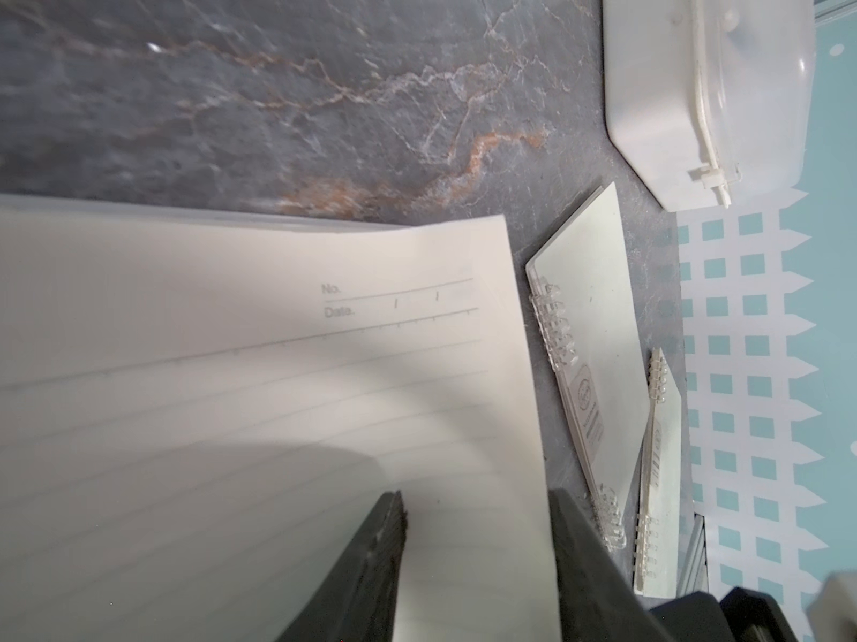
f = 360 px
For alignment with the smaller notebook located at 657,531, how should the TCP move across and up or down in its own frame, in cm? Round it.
18 centimeters to the right, then 24 centimeters down
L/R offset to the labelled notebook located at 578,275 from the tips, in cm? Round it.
7 centimeters to the right
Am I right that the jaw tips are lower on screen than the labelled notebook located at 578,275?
yes
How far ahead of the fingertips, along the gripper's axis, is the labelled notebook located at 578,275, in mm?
152 millimeters
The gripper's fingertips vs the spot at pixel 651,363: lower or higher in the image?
lower
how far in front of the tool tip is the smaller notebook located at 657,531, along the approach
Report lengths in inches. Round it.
6 inches
